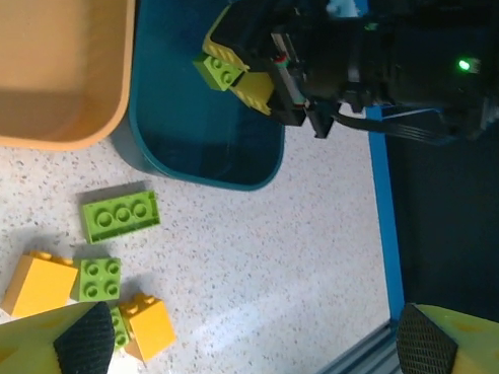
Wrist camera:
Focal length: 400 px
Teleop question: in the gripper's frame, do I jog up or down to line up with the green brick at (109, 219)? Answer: Down.
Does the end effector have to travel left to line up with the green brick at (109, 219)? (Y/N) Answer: Y.
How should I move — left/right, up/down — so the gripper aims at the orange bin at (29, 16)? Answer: 172mm left and 48mm up.
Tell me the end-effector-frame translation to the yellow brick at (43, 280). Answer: 143mm left, 108mm down and 134mm forward.
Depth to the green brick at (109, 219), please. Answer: 320mm.
